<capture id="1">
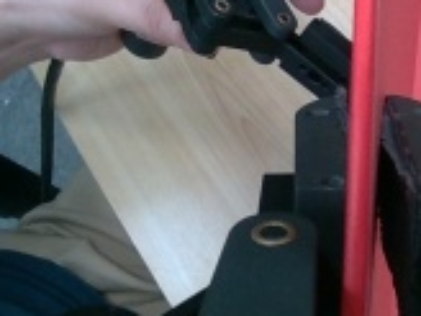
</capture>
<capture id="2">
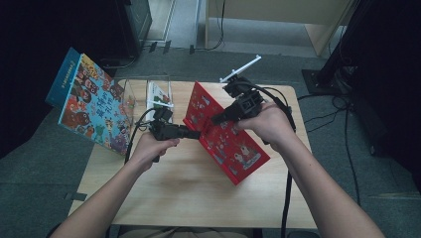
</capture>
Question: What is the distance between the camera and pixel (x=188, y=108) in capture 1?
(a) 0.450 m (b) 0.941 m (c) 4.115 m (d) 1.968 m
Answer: a

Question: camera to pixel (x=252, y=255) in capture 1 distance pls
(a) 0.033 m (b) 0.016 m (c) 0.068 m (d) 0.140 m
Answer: c

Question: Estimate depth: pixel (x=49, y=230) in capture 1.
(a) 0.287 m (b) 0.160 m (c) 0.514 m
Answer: c

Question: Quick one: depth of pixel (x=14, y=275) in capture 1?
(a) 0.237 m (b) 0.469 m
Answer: b

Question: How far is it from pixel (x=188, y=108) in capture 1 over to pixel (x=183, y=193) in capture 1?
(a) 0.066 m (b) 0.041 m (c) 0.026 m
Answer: a

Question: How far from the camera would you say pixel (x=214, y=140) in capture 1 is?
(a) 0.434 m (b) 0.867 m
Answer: a

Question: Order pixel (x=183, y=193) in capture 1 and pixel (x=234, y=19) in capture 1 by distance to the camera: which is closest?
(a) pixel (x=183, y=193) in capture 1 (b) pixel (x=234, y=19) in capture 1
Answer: b

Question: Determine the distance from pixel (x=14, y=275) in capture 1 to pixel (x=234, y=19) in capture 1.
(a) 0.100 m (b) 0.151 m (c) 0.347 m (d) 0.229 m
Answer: c

